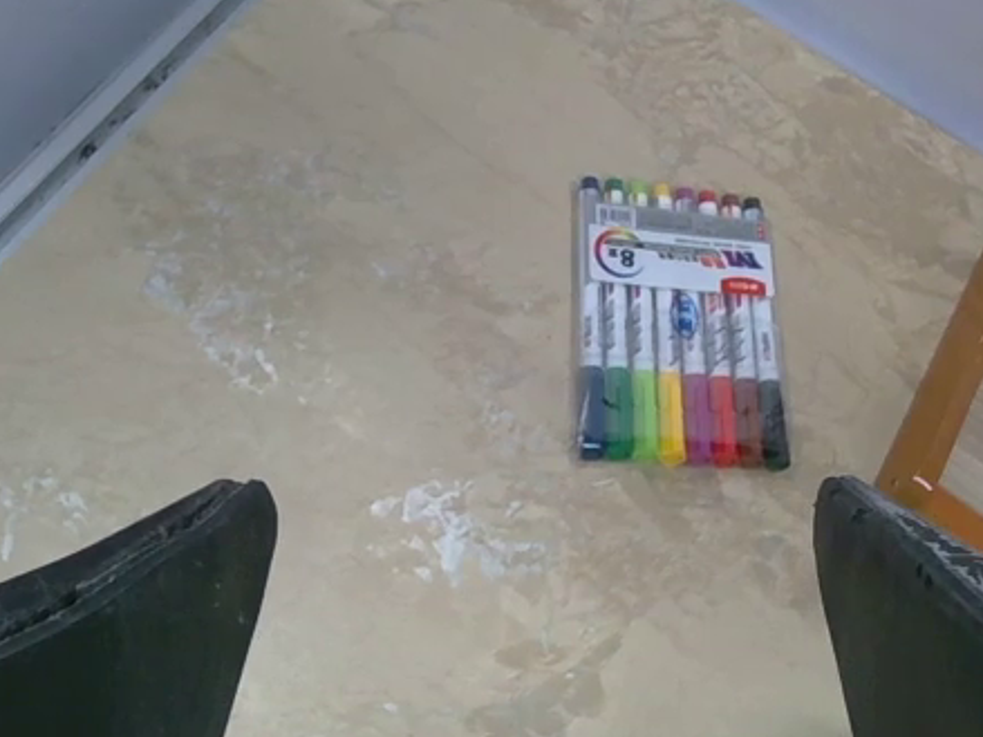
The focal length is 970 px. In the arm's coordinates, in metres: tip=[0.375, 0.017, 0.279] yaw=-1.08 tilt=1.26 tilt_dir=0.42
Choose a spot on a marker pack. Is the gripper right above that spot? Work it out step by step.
Marker pack: at (677, 328)
Going straight down, the gripper lands at: (405, 667)
Error right in the image ~ 0.112 m
Error up in the image ~ 0.152 m
Image right, in the arm's axes = (cos(yaw), sin(yaw)) = (cos(-1.08), sin(-1.08)) = (0.471, -0.882)
Image up, in the arm's axes = (-sin(yaw), cos(yaw)) = (0.882, 0.471)
Move = error right * image right + error up * image up = 0.112 * (0.471, -0.882) + 0.152 * (0.882, 0.471) = (0.187, -0.027) m
Goal = tip + move = (0.375, 0.017) + (0.187, -0.027) = (0.562, -0.010) m
Distance to move = sqrt(0.187**2 + (-0.027)**2) = 0.189 m
Lined up (within 0.02 m)? 0.189 >= 0.02, so no
